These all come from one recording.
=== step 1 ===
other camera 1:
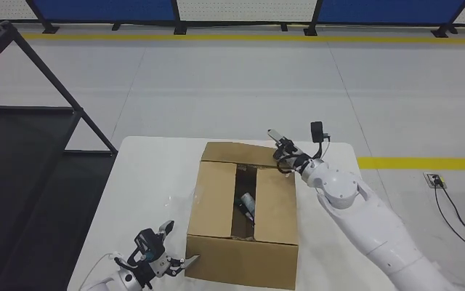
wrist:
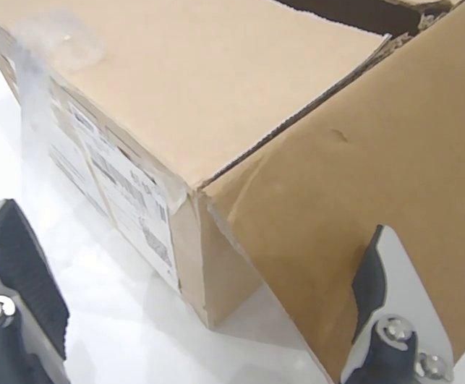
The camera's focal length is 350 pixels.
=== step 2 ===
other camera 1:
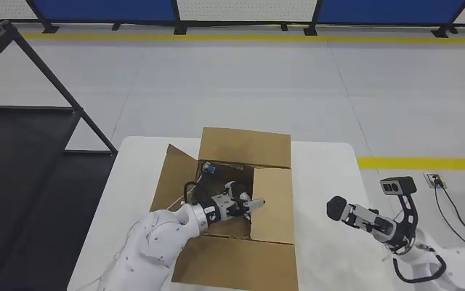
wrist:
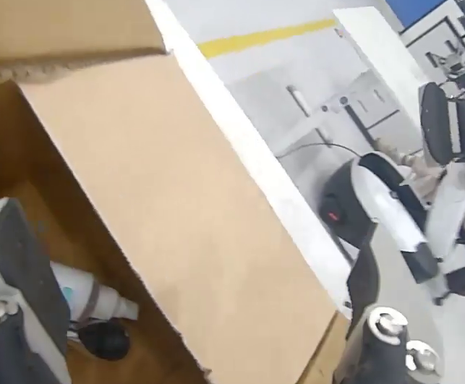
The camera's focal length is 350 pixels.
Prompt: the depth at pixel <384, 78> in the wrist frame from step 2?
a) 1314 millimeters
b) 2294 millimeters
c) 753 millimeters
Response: a

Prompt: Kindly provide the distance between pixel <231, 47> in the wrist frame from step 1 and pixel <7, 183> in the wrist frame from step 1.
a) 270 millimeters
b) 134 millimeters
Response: a

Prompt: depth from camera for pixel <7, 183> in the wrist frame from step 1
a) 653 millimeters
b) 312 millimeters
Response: b

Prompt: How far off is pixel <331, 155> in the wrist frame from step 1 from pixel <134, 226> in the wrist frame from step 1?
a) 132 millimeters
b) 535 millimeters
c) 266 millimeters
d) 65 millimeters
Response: a

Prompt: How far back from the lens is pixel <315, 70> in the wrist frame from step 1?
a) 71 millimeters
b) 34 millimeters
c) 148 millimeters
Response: c

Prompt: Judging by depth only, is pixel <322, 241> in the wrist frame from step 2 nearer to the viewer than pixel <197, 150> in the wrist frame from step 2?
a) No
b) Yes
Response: a

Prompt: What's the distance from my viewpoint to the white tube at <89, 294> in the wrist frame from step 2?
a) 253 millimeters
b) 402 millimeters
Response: a

